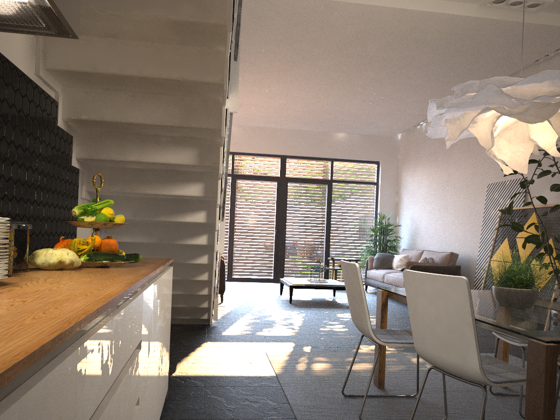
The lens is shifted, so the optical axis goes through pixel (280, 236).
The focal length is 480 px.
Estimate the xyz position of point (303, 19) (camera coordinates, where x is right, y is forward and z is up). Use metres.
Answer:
(0.26, 5.27, 2.36)

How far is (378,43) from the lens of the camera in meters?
5.81

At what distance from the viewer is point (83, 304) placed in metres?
1.07

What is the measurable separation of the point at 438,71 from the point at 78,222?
19.5 ft

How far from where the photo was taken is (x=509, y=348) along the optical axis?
4981 mm

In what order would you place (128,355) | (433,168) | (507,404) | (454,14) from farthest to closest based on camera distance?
(433,168), (454,14), (507,404), (128,355)

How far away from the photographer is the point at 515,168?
2.63m

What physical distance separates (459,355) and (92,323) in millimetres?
1629

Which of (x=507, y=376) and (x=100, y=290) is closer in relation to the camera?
(x=100, y=290)

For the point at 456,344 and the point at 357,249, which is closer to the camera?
the point at 456,344

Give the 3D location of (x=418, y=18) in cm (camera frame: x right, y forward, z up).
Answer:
(146, 513, 231)

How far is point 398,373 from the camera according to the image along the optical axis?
12.6 ft

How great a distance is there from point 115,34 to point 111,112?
459 mm

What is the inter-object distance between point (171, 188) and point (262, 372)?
1569 mm

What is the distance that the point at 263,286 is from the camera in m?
10.0

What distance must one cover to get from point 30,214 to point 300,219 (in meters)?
9.09

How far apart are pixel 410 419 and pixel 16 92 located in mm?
2351

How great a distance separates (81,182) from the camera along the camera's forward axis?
315 cm

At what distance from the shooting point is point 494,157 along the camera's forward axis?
9.41ft

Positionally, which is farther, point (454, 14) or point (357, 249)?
point (357, 249)

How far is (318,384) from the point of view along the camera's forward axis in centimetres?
348

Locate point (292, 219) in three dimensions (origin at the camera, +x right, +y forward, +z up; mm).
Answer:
(283, 11137, 405)

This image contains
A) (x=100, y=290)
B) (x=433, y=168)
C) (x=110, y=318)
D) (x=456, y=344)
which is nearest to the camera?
(x=110, y=318)
